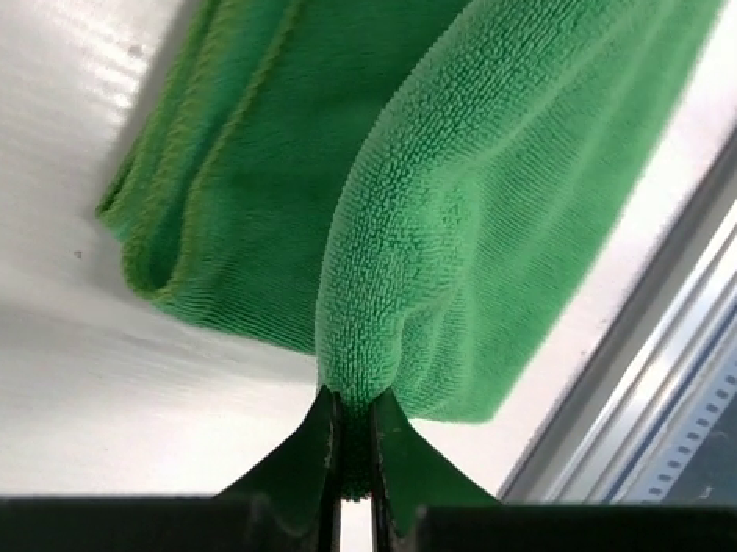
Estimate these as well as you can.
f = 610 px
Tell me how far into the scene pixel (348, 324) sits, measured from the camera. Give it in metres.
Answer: 0.123 m
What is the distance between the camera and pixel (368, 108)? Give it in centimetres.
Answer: 18.4 cm
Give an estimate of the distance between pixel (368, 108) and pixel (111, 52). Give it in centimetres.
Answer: 7.1 cm
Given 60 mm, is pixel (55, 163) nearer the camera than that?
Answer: nope
